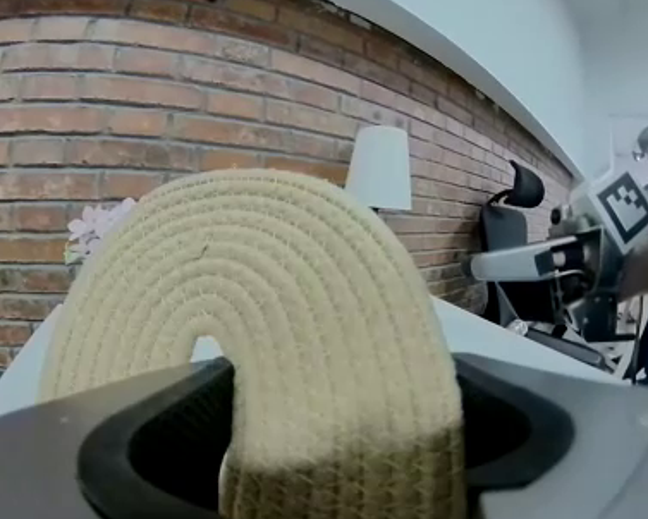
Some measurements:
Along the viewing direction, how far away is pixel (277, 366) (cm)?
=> 8.9 cm
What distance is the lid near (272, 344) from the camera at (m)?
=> 0.091 m
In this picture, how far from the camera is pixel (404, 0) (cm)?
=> 41.3 cm
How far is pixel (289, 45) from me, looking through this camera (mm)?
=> 466 mm
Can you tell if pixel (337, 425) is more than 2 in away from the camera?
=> Yes
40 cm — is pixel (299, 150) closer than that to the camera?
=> No
